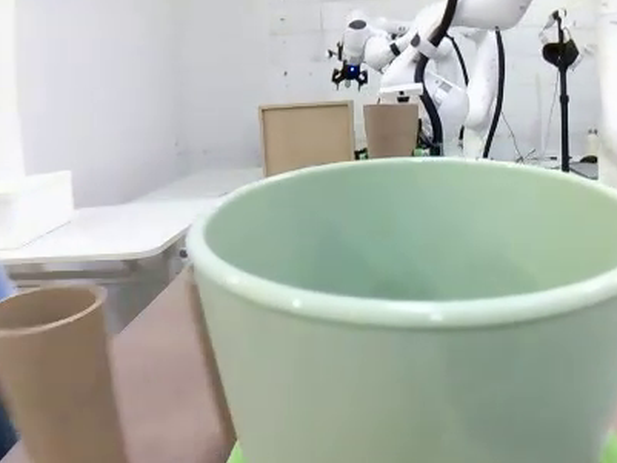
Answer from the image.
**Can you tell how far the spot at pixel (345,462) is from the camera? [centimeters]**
6.7

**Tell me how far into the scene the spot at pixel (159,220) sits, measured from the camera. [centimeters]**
153.4

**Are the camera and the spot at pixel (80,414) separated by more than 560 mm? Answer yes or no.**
No.

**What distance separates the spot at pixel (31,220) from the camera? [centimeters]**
139.8

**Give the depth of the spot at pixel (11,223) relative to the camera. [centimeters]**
131.9

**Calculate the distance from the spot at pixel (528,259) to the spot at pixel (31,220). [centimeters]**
152.0

